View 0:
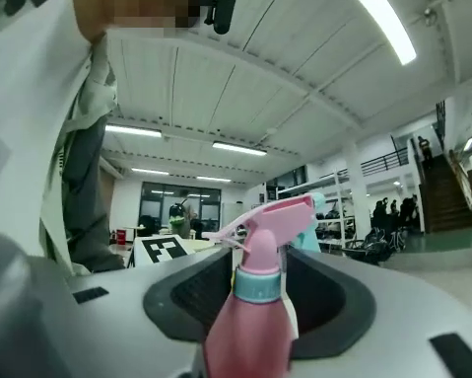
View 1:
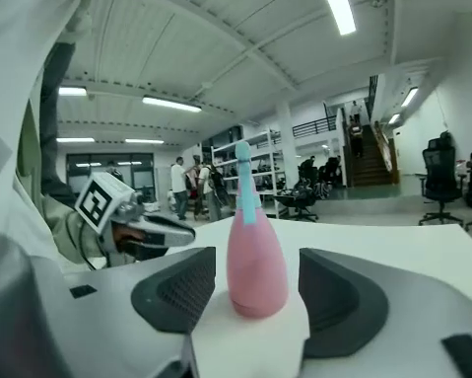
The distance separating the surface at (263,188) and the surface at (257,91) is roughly 6.9 feet.
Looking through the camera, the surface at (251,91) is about 9.1 feet away.
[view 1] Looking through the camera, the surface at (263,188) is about 10.6 feet away.
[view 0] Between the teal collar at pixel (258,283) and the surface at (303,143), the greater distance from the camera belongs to the surface at (303,143).
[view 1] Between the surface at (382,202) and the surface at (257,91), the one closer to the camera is the surface at (382,202).
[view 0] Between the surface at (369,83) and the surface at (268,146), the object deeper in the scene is the surface at (268,146).
